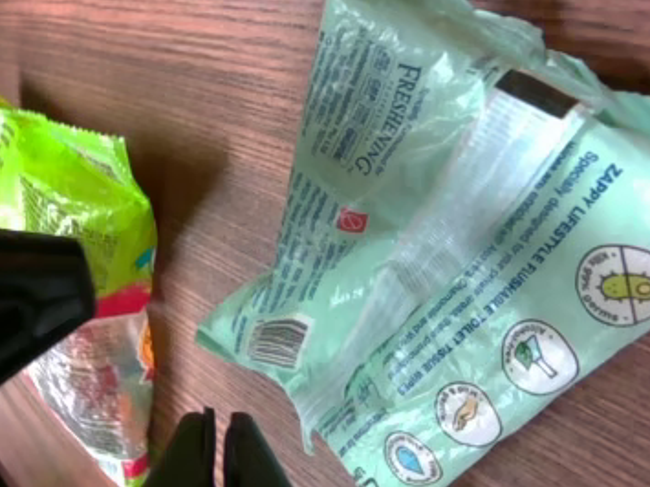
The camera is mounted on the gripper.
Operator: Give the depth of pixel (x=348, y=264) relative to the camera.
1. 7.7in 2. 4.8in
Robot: 2.
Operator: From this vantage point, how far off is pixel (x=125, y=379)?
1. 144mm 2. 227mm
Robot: 2.
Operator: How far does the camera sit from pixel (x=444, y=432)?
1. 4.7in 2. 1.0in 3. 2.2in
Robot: 1.
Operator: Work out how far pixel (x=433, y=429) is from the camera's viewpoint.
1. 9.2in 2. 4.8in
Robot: 2.
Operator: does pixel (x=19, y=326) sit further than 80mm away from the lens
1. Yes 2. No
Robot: 1.
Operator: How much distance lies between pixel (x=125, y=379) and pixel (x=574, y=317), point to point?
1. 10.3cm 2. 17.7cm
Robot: 2.
